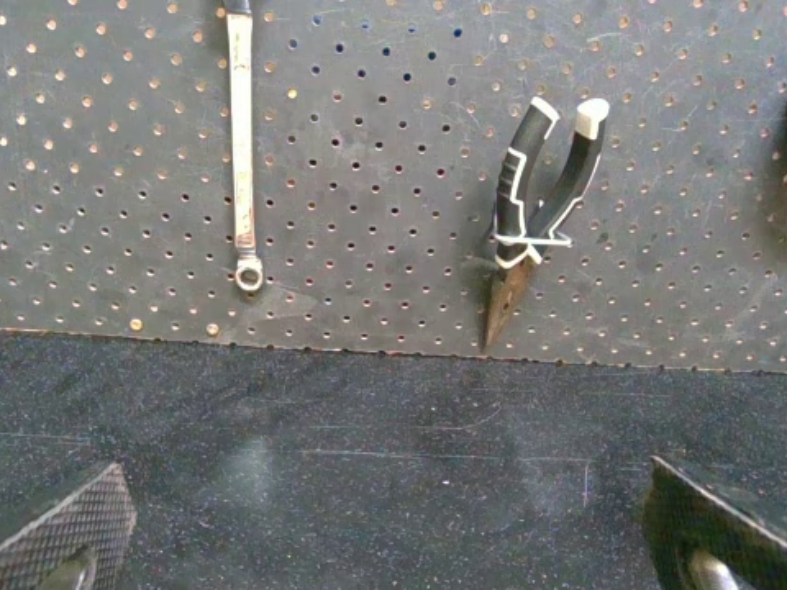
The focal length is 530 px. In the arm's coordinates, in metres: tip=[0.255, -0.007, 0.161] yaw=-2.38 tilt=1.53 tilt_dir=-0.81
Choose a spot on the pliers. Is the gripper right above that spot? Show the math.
Pliers: at (535, 223)
Where the gripper would land: below the picture
Offset right in the picture ≈ 0.086 m
Offset up in the picture ≈ 0.239 m
Picture right, in the arm's axes = (cos(yaw), sin(yaw)) = (cos(-2.38), sin(-2.38)) = (-0.724, -0.690)
Picture up, in the arm's axes = (-sin(yaw), cos(yaw)) = (0.690, -0.724)
Move = offset right * picture right + offset up * picture up = 0.086 * (-0.724, -0.690) + 0.239 * (0.690, -0.724) = (0.103, -0.232) m
Target = tip + move = (0.255, -0.007) + (0.103, -0.232) = (0.358, -0.239) m
Length of the move = sqrt(0.103^2 + (-0.232)^2) = 0.254 m
Lined up (within 0.02 m)? 0.254 >= 0.02, so no
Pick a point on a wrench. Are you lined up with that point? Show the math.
Wrench: at (243, 235)
Where the gripper would land: below the picture
Offset right in the picture ≈ -0.092 m
Offset up in the picture ≈ 0.241 m
Picture right, in the arm's axes = (cos(yaw), sin(yaw)) = (cos(-2.38), sin(-2.38)) = (-0.724, -0.690)
Picture up, in the arm's axes = (-sin(yaw), cos(yaw)) = (0.690, -0.724)
Move = offset right * picture right + offset up * picture up = -0.092 * (-0.724, -0.690) + 0.241 * (0.690, -0.724) = (0.233, -0.111) m
Target = tip + move = (0.255, -0.007) + (0.233, -0.111) = (0.488, -0.118) m
Length of the move = sqrt(0.233^2 + (-0.111)^2) = 0.258 m
Lined up (within 0.02 m)? 0.258 >= 0.02, so no
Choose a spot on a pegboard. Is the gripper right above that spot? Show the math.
Pegboard: at (46, 215)
Where the gripper would land: below the picture
Offset right in the picture ≈ -0.218 m
Offset up in the picture ≈ 0.238 m
Picture right, in the arm's axes = (cos(yaw), sin(yaw)) = (cos(-2.38), sin(-2.38)) = (-0.724, -0.690)
Picture up, in the arm's axes = (-sin(yaw), cos(yaw)) = (0.690, -0.724)
Move = offset right * picture right + offset up * picture up = -0.218 * (-0.724, -0.690) + 0.238 * (0.690, -0.724) = (0.322, -0.022) m
Target = tip + move = (0.255, -0.007) + (0.322, -0.022) = (0.577, -0.029) m
Length of the move = sqrt(0.322^2 + (-0.022)^2) = 0.323 m
Lined up (within 0.02 m)? 0.323 >= 0.02, so no
